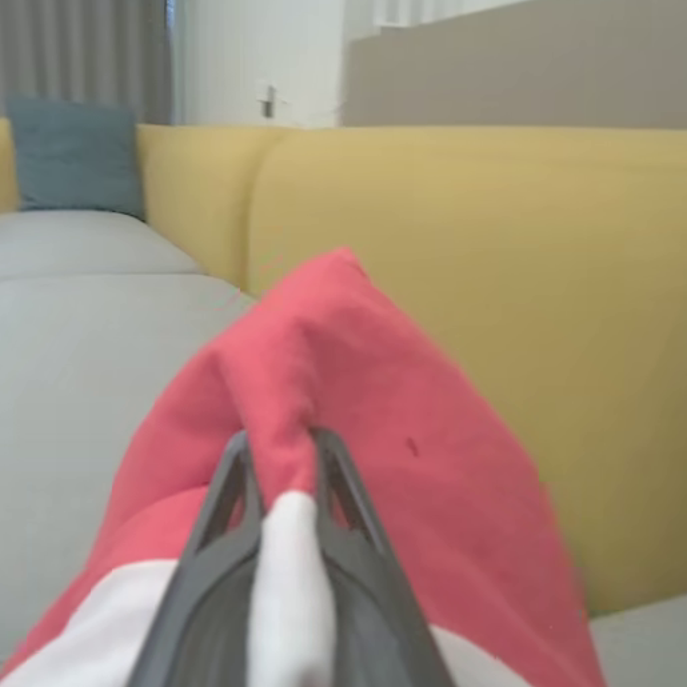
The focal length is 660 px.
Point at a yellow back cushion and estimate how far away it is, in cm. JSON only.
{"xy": [664, 282], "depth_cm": 53.4}
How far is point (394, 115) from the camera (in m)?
1.45
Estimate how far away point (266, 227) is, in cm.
136.6
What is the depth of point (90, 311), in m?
1.06
